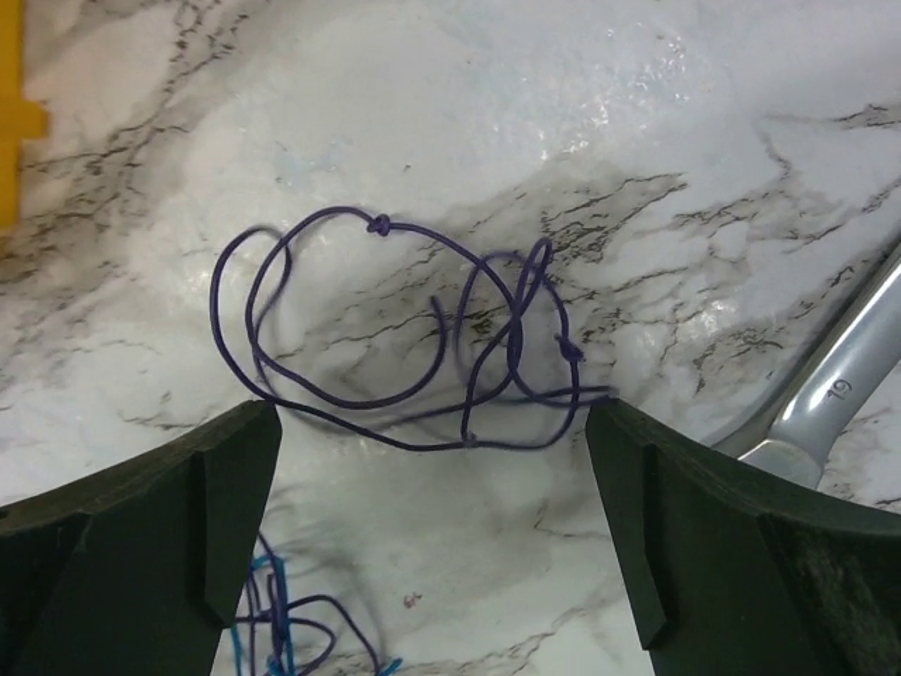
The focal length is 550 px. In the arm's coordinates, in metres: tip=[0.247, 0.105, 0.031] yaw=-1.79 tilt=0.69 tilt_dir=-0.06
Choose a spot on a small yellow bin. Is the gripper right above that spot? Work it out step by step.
Small yellow bin: pixel (23, 120)
Where the gripper would land: (441, 394)
Error right in the image: about -0.115 m
Error up in the image: about 0.080 m
Image right, in the arm's axes = (cos(yaw), sin(yaw)) = (cos(-1.79), sin(-1.79)) = (-0.217, -0.976)
Image up, in the arm's axes = (-sin(yaw), cos(yaw)) = (0.976, -0.217)
Move = error right * image right + error up * image up = -0.115 * (-0.217, -0.976) + 0.080 * (0.976, -0.217) = (0.103, 0.095) m
Target = tip + move = (0.247, 0.105) + (0.103, 0.095) = (0.350, 0.200) m
Distance to move = sqrt(0.103^2 + 0.095^2) = 0.140 m
Lined up (within 0.02 m)? 0.140 >= 0.02, so no
